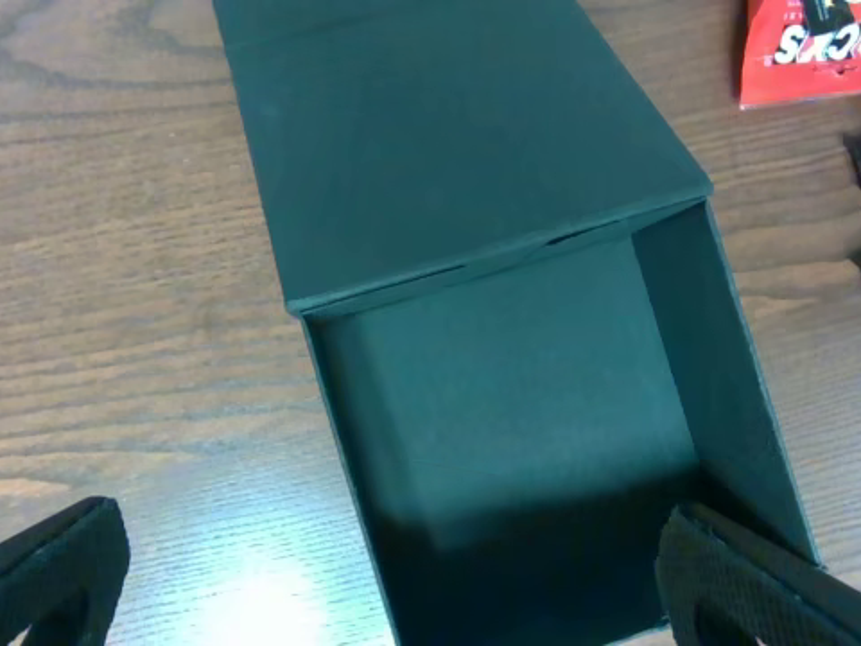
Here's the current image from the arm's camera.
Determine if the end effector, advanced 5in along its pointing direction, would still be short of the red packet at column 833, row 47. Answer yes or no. yes
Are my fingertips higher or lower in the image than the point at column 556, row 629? higher
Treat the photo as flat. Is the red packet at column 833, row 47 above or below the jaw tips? above
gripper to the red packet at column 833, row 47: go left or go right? right
